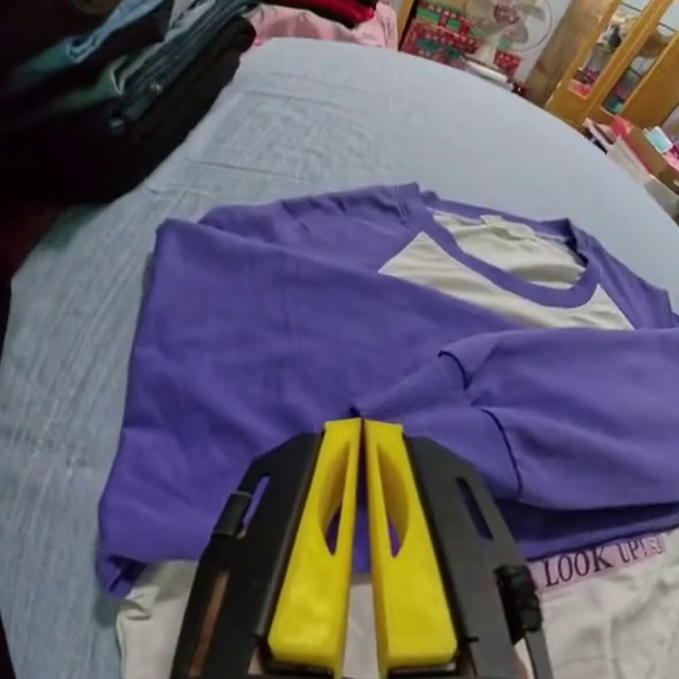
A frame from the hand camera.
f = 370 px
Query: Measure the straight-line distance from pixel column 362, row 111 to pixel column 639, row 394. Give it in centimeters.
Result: About 44.9cm
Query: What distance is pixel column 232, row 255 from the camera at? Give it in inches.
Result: About 9.8in
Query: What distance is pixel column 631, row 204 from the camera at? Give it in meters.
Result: About 0.518m
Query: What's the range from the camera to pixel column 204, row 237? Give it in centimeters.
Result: About 24.7cm
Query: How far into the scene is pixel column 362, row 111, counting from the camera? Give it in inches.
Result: About 17.4in
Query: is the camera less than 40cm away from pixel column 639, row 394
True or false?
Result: True
